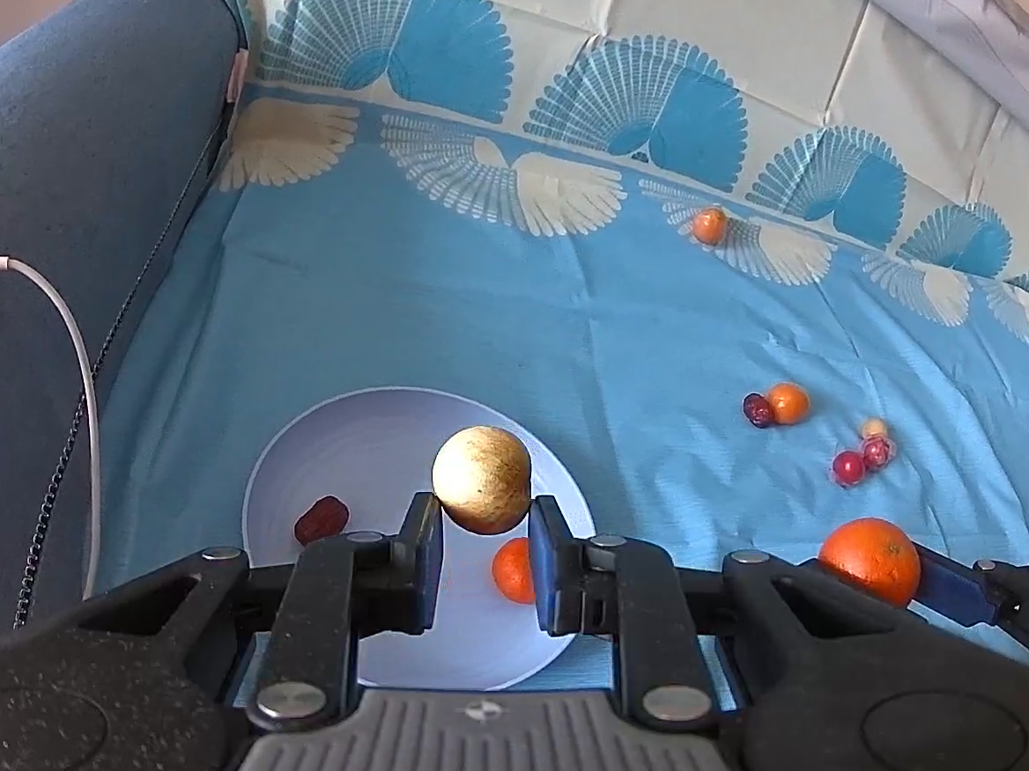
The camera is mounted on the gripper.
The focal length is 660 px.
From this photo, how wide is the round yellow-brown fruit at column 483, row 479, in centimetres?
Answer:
about 2.3 centimetres
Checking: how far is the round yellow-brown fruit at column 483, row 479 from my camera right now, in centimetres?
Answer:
about 14.4 centimetres
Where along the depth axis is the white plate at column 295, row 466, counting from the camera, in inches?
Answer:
about 14.2 inches
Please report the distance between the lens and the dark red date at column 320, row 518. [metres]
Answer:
about 0.340 metres
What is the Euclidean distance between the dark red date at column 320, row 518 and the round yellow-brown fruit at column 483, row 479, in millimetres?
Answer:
about 225 millimetres
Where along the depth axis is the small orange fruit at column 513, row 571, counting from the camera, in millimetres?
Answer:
about 341 millimetres
